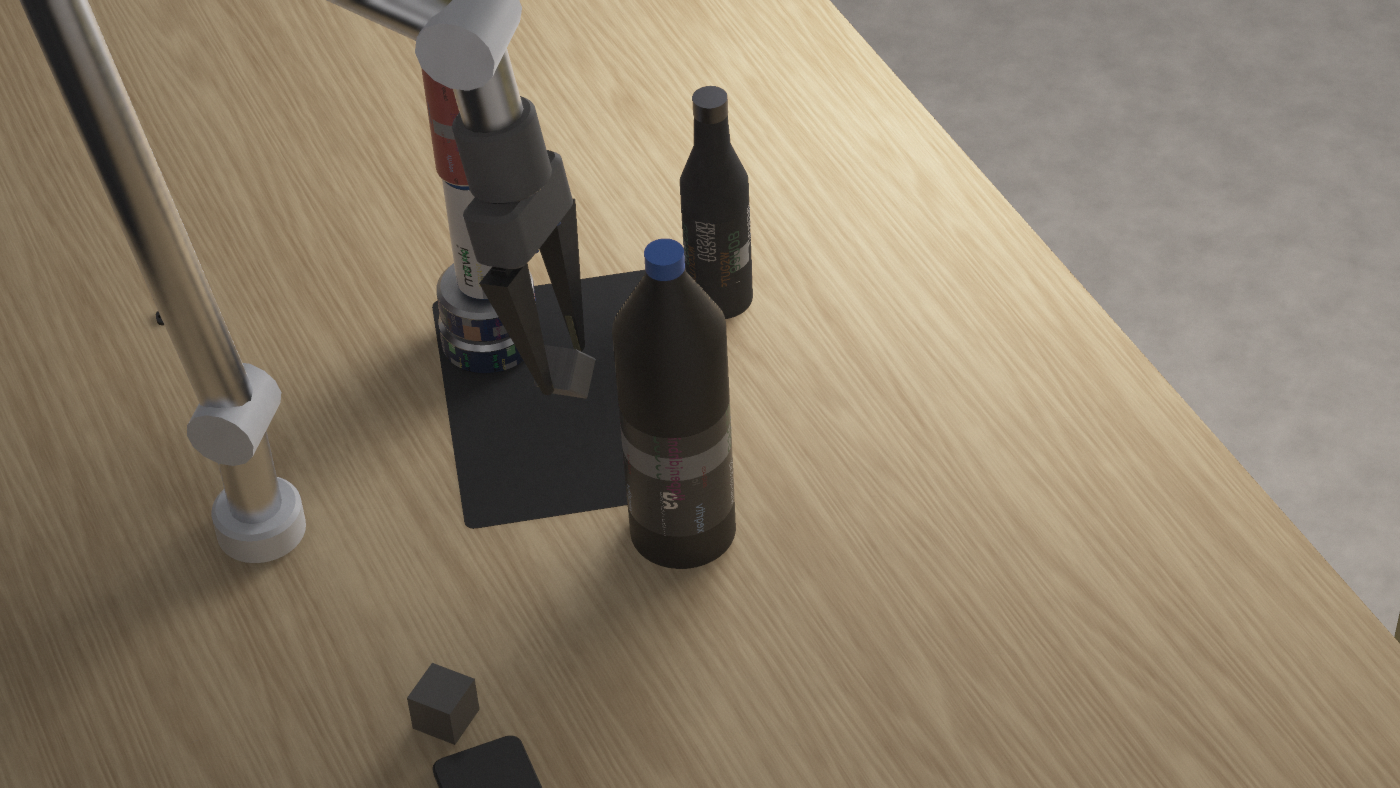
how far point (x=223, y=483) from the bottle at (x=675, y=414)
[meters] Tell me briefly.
roughly 0.39 m

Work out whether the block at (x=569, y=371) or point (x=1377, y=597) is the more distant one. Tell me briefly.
Point (x=1377, y=597), I'd say.

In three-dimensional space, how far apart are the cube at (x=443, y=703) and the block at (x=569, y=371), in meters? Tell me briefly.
I get 0.28 m.

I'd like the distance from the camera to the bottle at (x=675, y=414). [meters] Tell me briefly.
I'd estimate 2.10 m.

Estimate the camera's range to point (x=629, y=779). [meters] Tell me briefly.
2.08 m.

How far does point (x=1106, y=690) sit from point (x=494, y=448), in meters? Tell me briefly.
Around 0.57 m, point to point.

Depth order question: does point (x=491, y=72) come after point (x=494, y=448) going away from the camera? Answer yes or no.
No

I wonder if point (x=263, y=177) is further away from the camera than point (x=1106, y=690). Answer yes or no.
Yes

